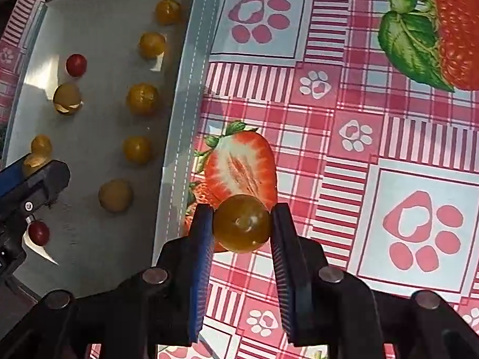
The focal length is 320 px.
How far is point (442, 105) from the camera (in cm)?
16.0
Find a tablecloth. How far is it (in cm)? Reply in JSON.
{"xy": [406, 142], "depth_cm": 16.4}
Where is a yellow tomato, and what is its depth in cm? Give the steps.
Pixel: (242, 222)
Endpoints: (241, 195), (241, 253)
Size in pixels = 253 - 195 = 58 px
Physical size: about 2.1 cm
Depth = focal length * physical size / size in pixels = 320 * 2.1 / 58 = 11.6 cm
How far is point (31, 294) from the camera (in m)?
0.212
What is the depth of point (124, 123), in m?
0.240
